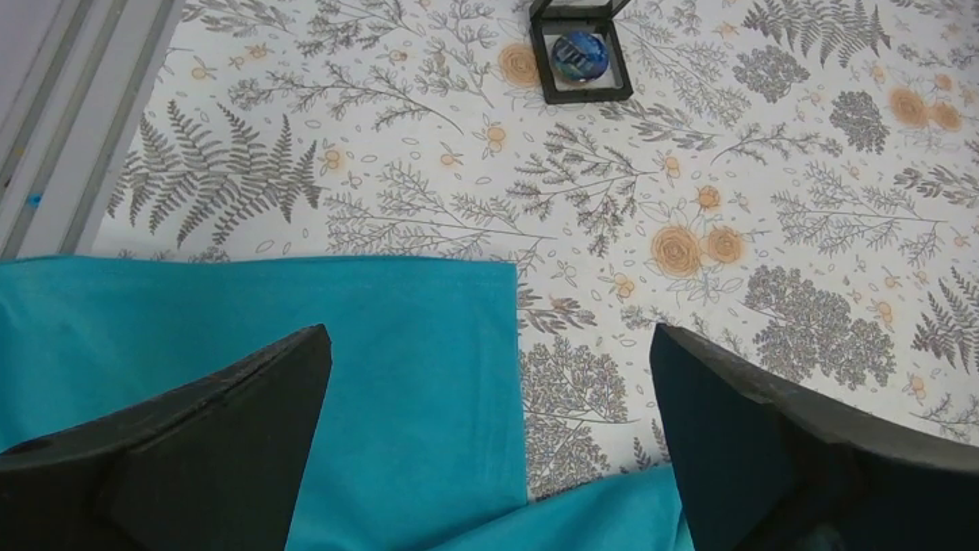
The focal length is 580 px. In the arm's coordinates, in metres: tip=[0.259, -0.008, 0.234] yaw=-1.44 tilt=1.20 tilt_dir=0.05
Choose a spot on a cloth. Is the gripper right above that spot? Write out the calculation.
Cloth: at (61, 336)
Where the gripper would land: (417, 407)
Error right in the image ≈ -0.204 m
Error up in the image ≈ 0.034 m
Image right, in the arm's axes = (cos(yaw), sin(yaw)) = (cos(-1.44), sin(-1.44)) = (0.130, -0.991)
Image up, in the arm's axes = (-sin(yaw), cos(yaw)) = (0.991, 0.130)
Move = error right × image right + error up × image up = -0.204 × (0.130, -0.991) + 0.034 × (0.991, 0.130) = (0.007, 0.207) m
New position = tip + move = (0.259, -0.008) + (0.007, 0.207) = (0.266, 0.199) m
Length of the move = √(0.007² + 0.207²) = 0.207 m
Lined up (within 0.02 m)? 0.207 ≥ 0.02, so no
